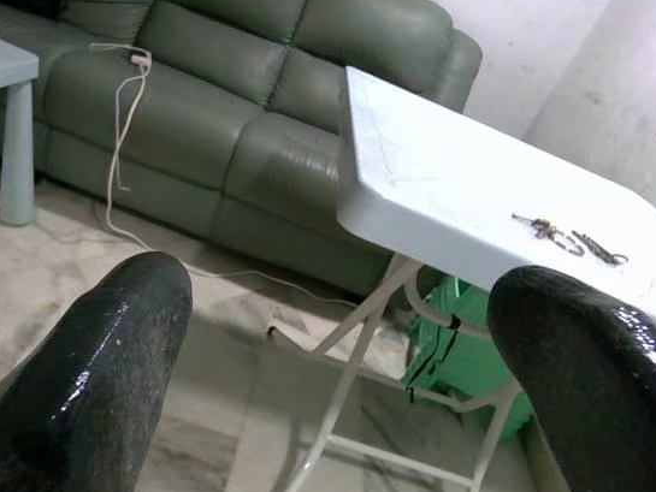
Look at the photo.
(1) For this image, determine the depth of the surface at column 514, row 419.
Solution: 120.7 cm.
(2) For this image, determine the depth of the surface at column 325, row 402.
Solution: 113.1 cm.
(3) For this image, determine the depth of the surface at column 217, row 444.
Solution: 93.7 cm.
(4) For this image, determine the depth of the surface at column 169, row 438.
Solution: 90.7 cm.
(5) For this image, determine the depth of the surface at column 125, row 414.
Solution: 6.8 cm.
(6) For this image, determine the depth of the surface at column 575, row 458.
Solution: 7.8 cm.
